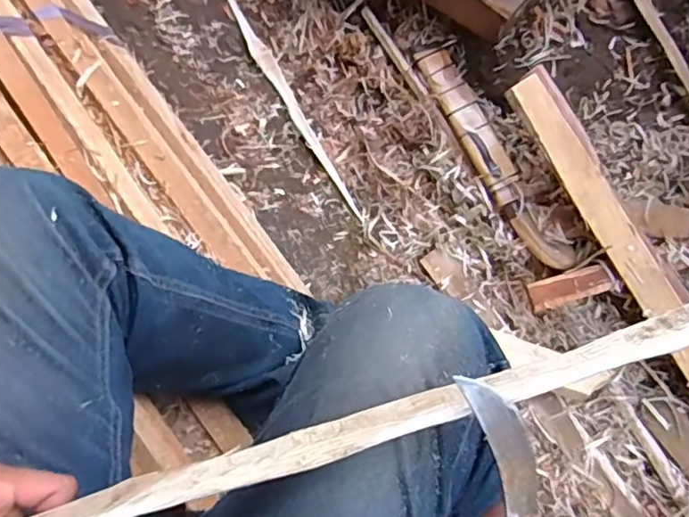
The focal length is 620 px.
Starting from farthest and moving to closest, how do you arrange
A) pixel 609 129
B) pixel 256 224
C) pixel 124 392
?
pixel 609 129 > pixel 256 224 > pixel 124 392

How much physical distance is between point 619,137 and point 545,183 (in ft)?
0.487

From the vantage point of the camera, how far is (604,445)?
98.8 cm

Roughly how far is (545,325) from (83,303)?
2.506 feet

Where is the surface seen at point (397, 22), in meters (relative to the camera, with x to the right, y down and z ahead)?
(0.098, -0.436, 1.134)

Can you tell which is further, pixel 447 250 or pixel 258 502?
pixel 447 250

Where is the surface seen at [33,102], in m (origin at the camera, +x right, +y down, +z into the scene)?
(-0.358, -0.179, 0.729)

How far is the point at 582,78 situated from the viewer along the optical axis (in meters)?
1.030

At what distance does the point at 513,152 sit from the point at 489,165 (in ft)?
0.160

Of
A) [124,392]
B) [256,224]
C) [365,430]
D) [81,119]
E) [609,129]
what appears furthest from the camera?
[609,129]

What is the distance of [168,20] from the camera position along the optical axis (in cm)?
109.9

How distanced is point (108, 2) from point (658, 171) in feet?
3.180

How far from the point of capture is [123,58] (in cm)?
93.1

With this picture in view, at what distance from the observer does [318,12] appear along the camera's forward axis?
117.0 cm

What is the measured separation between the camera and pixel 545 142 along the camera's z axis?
0.915 m

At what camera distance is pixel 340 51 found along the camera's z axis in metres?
1.132

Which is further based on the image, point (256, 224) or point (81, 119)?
point (256, 224)

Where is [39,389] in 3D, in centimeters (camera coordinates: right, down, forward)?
(-21.1, 9.0, 43.7)

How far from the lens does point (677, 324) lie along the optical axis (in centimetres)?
34.8

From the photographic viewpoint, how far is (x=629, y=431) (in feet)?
3.242

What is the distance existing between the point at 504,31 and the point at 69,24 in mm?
668

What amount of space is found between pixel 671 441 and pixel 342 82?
2.730ft

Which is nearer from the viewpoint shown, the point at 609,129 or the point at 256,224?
the point at 256,224
